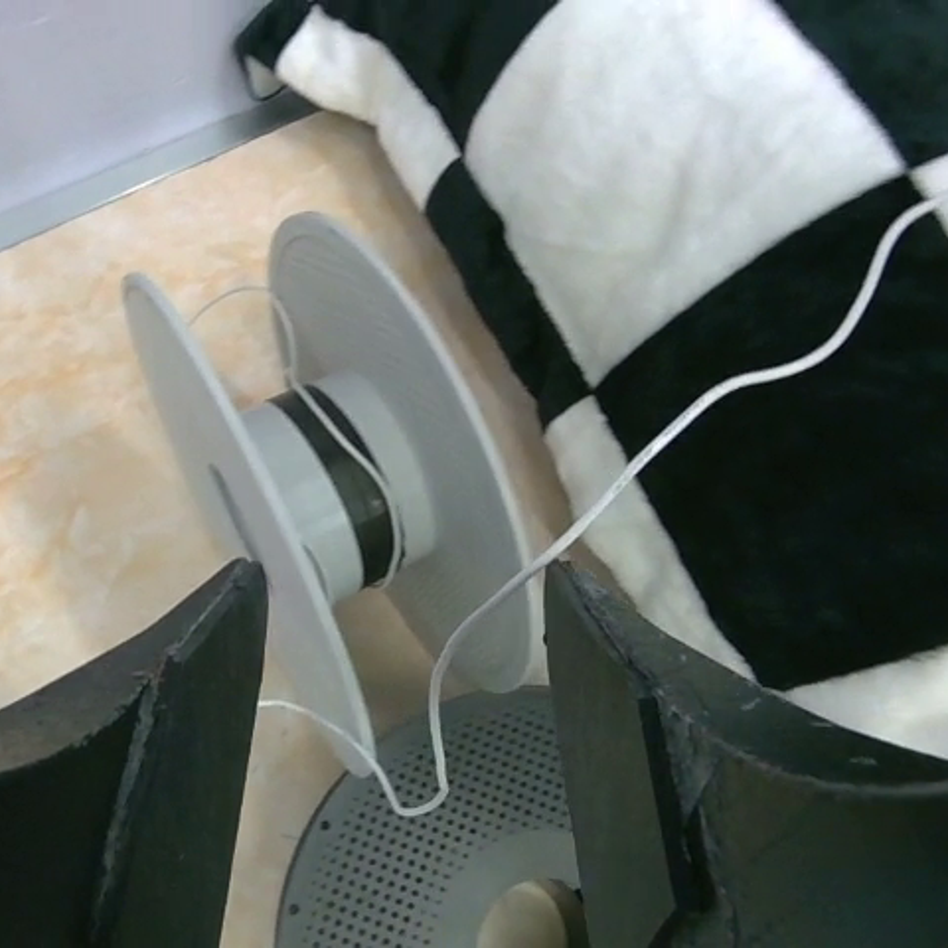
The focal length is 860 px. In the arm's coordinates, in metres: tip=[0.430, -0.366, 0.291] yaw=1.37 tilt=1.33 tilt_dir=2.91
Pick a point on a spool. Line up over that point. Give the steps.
Spool: pixel (451, 488)
Where the gripper would land: (355, 709)
Offset right in the image ≈ 0.030 m
Offset up in the image ≈ 0.072 m
Image right, in the arm's axes = (cos(yaw), sin(yaw)) = (cos(1.37), sin(1.37)) = (0.199, 0.980)
Image up, in the arm's axes = (-sin(yaw), cos(yaw)) = (-0.980, 0.199)
Move = offset right * image right + offset up * image up = 0.030 * (0.199, 0.980) + 0.072 * (-0.980, 0.199) = (-0.065, 0.044) m
Target = tip + move = (0.430, -0.366) + (-0.065, 0.044) = (0.365, -0.322) m
Length of the move = sqrt((-0.065)^2 + 0.044^2) = 0.078 m
Lined up already (within 0.02 m)? 0.078 >= 0.02, so no
